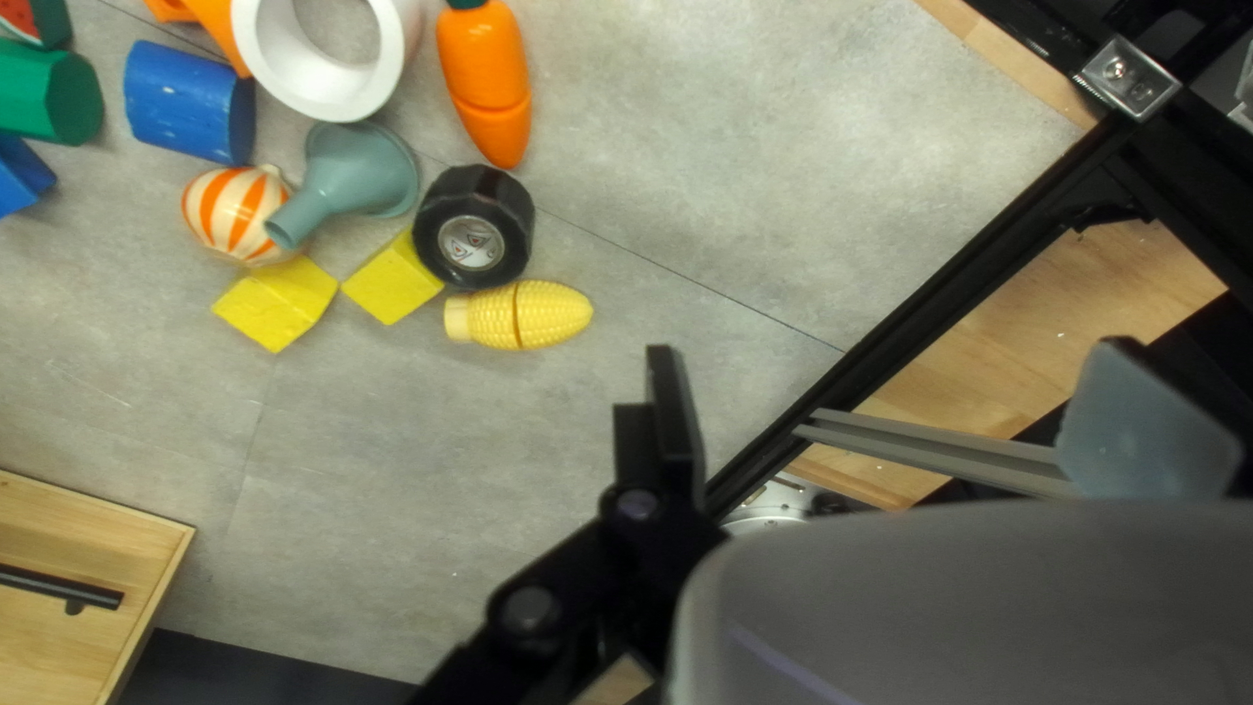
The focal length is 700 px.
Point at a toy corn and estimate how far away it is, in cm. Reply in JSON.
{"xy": [519, 316], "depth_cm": 36.2}
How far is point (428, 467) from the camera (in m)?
0.50
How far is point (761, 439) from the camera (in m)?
0.47
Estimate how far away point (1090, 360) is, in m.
0.15
